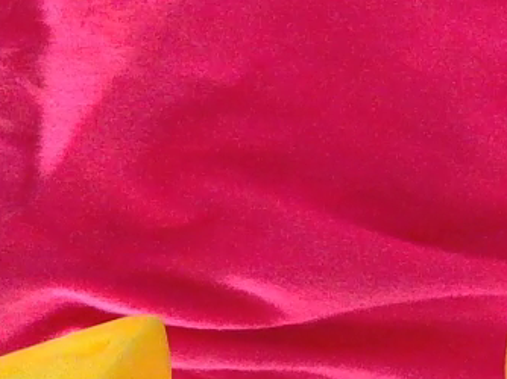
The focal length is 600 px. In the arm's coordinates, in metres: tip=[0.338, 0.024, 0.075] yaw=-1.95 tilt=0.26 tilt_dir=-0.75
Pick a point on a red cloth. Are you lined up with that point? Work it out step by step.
Red cloth: at (217, 62)
Where the gripper would land: (315, 225)
Offset right in the image ≈ -0.021 m
Offset up in the image ≈ 0.039 m
Image right, in the arm's axes = (cos(yaw), sin(yaw)) = (cos(-1.95), sin(-1.95)) = (-0.370, -0.929)
Image up, in the arm's axes = (-sin(yaw), cos(yaw)) = (0.929, -0.370)
Move = offset right · image right + offset up · image up = -0.021 · (-0.370, -0.929) + 0.039 · (0.929, -0.370) = (0.044, 0.005) m
New position = tip + move = (0.338, 0.024) + (0.044, 0.005) = (0.382, 0.029) m
Distance to move = √(0.044² + 0.005²) = 0.044 m
Lined up (within 0.02 m)? 0.044 ≥ 0.02, so no
